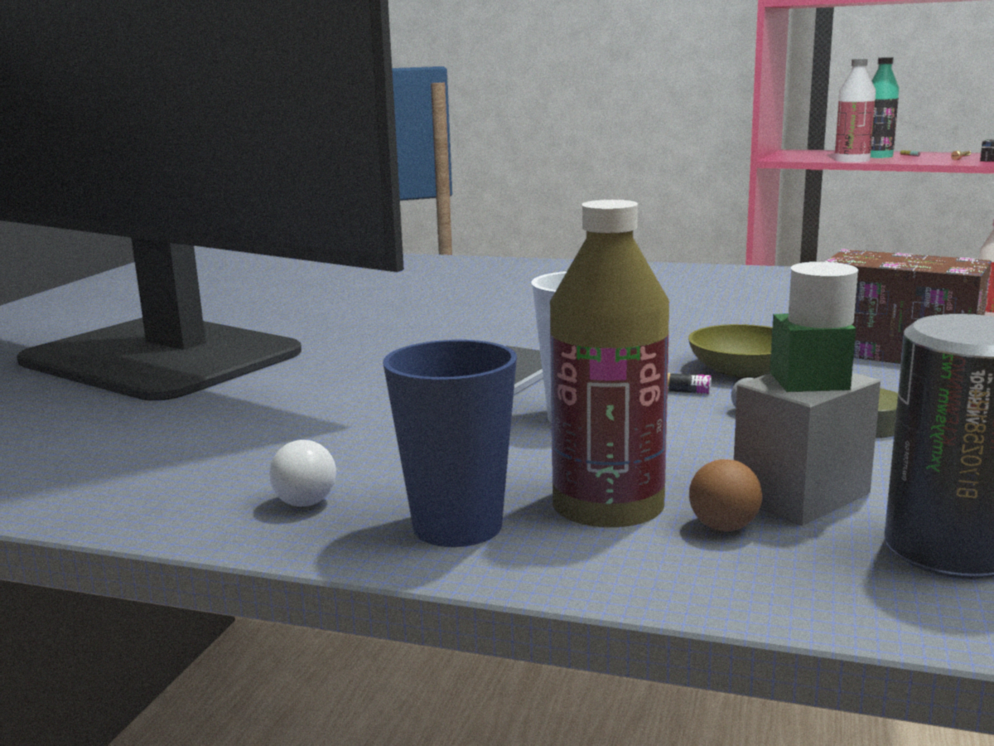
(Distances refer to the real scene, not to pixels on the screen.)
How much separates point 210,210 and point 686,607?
0.524 m

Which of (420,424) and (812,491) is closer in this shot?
(420,424)

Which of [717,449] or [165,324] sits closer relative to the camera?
[717,449]

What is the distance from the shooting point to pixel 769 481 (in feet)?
1.900

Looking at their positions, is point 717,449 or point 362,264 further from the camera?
point 362,264

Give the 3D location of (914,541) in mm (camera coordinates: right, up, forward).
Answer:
(212, -86, 514)

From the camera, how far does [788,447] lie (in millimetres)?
563

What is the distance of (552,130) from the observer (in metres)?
3.860

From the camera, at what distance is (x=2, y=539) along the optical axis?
58.6 centimetres

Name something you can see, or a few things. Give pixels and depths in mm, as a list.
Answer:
- block (807, 444): 552 mm
- monitor (197, 160): 814 mm

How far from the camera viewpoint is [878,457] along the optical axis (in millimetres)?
658

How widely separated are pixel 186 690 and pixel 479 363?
1111mm

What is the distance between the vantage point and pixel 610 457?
560mm

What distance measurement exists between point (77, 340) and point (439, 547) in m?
0.550

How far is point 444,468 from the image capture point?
53.7 cm

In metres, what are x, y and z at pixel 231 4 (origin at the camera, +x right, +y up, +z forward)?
(-0.196, 0.271, 0.745)

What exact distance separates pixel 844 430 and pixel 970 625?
0.135 m

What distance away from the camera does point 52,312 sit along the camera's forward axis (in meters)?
1.099
